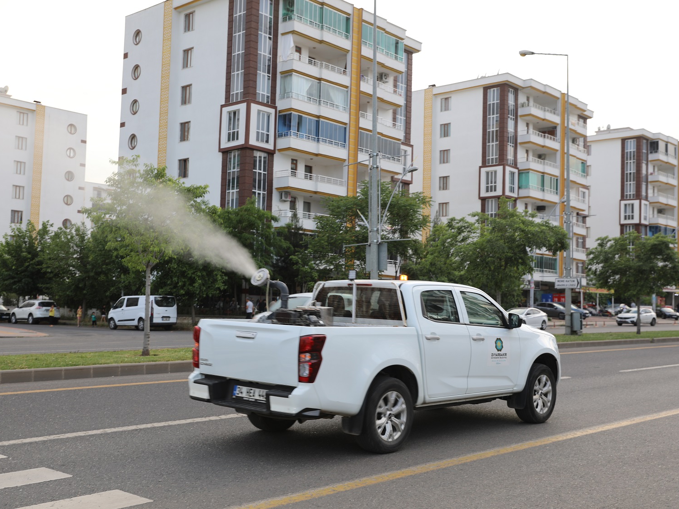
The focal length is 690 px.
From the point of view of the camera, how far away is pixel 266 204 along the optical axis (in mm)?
45996

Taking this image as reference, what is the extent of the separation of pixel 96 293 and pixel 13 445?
37.9m

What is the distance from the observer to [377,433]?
6159 mm

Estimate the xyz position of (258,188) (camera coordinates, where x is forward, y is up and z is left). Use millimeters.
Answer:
(45492, 4338, 5306)

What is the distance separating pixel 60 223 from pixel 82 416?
2920 inches

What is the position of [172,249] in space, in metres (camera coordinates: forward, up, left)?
(16.61, 0.11, 4.01)

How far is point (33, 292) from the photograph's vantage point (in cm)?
4731

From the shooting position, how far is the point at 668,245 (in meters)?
31.8

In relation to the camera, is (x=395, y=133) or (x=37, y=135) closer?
(x=395, y=133)

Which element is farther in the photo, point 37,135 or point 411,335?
point 37,135

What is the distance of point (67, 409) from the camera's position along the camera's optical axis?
8.33 m

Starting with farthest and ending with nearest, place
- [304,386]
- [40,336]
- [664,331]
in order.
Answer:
[664,331], [40,336], [304,386]

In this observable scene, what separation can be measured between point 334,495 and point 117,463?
1.95 meters

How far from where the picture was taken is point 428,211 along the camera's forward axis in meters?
66.6

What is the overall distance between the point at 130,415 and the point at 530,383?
4608 millimetres

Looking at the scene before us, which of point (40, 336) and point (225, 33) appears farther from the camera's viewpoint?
point (225, 33)

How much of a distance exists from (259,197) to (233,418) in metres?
38.3

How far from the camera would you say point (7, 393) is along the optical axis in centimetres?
957

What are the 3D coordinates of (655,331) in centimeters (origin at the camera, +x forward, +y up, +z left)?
(3763, -414, -1704)

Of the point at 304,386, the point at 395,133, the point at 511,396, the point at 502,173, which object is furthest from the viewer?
the point at 502,173

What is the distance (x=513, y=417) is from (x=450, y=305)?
2.17 metres

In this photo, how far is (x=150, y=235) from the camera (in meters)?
16.1

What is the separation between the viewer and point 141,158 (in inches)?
2043
